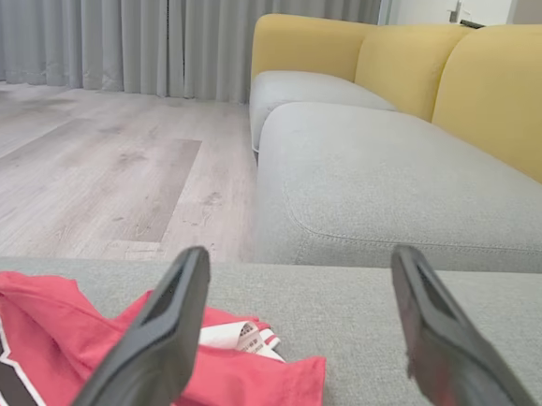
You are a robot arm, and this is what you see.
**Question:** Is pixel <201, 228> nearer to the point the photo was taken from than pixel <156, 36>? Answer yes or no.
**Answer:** Yes

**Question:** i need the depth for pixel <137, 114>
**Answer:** 9.2 feet

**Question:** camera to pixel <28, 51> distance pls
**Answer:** 11.2 feet

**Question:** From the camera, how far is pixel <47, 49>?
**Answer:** 11.2 feet

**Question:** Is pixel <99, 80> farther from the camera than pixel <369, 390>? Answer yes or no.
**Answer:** Yes

